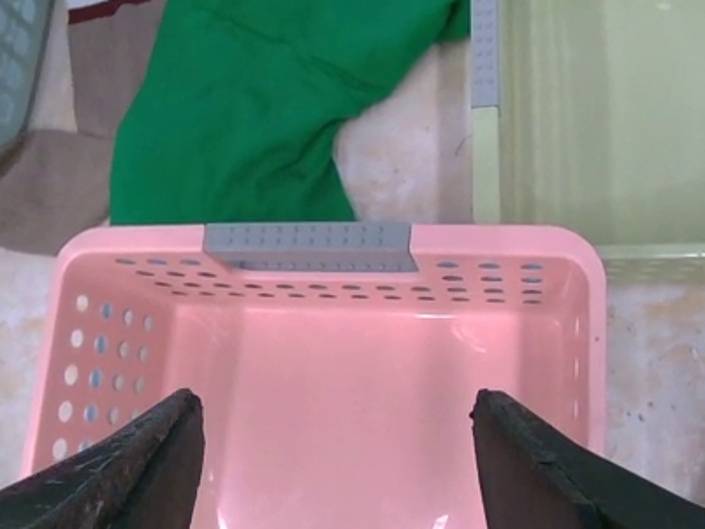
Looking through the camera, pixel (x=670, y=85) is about 14 in away.
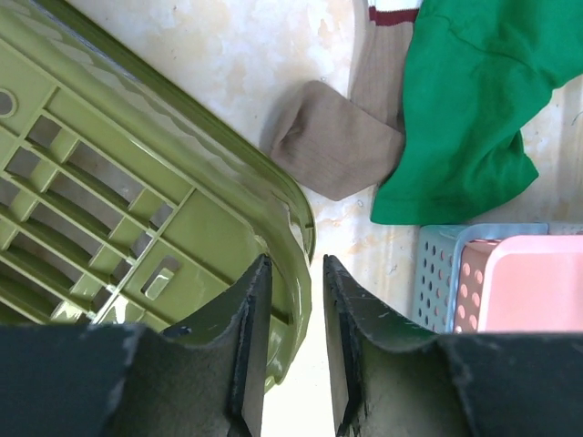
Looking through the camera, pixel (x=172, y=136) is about 6 in away.
